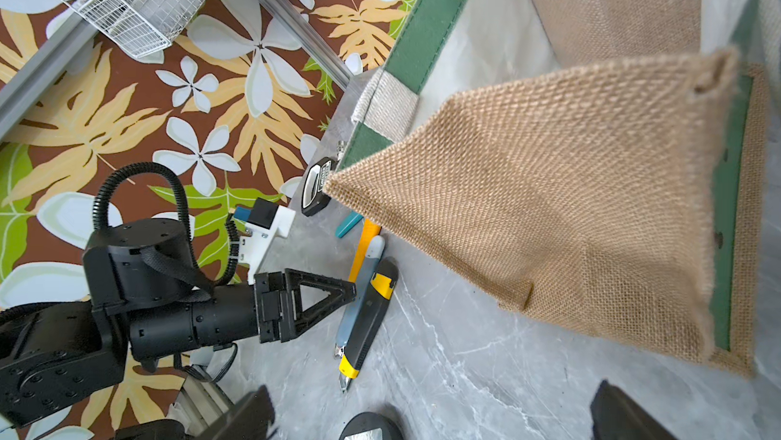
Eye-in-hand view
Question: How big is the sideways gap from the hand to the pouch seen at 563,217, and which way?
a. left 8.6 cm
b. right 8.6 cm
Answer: b

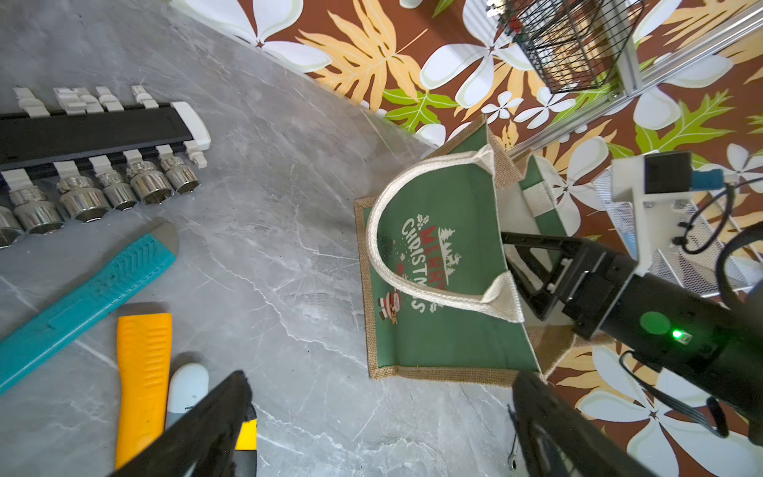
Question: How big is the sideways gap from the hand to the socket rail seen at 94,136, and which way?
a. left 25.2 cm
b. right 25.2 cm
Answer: a

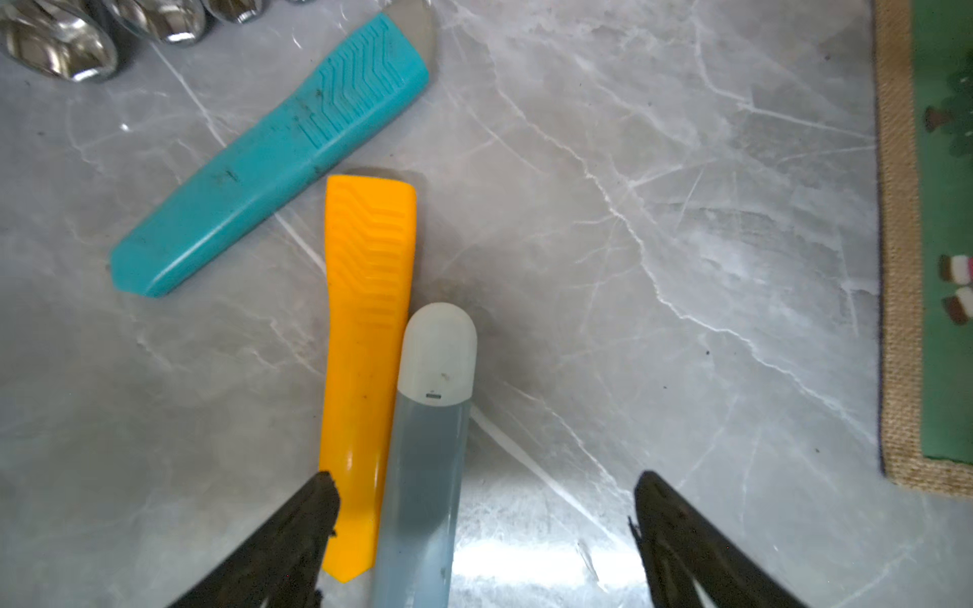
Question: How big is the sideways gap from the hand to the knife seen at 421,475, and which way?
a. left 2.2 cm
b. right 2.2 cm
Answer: a

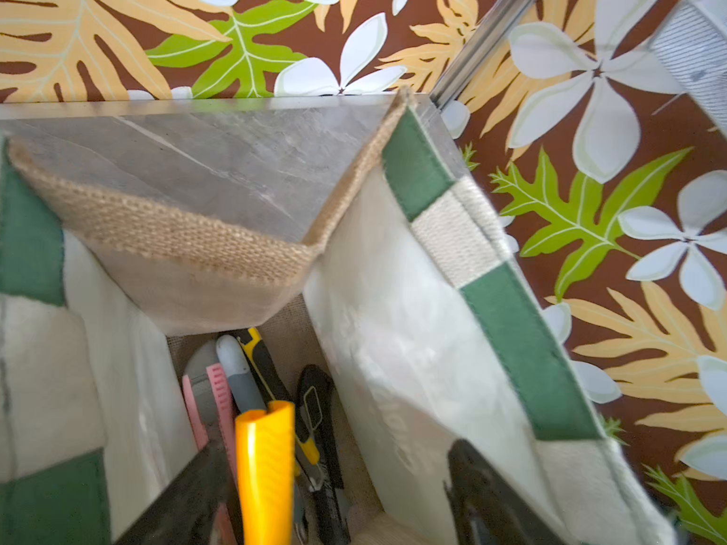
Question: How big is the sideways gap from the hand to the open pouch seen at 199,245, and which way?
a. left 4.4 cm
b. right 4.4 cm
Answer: a

